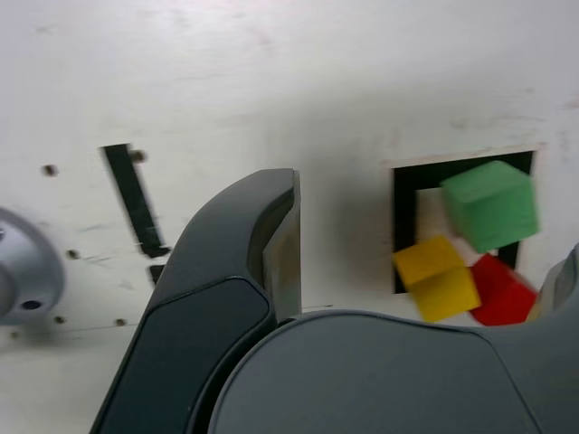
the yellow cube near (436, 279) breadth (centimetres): 3.9
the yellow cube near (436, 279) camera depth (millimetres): 233
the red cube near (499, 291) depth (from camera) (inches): 9.4
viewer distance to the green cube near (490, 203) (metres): 0.209
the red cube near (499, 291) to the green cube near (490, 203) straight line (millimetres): 69
